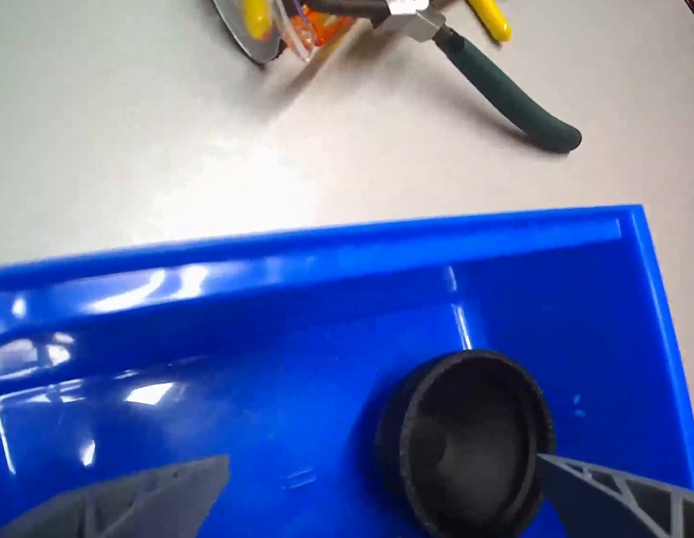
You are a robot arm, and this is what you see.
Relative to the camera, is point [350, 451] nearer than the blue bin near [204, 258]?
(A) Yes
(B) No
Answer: (B) No
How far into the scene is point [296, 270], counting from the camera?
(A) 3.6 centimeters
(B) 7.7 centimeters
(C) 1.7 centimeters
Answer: (B) 7.7 centimeters
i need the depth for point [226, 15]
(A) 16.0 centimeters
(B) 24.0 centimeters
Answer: (A) 16.0 centimeters
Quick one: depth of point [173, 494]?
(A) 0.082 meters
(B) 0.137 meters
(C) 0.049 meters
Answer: (A) 0.082 meters
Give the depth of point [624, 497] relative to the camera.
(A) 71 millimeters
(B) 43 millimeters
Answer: (A) 71 millimeters
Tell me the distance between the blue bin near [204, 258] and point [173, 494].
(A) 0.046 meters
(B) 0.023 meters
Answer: (A) 0.046 meters
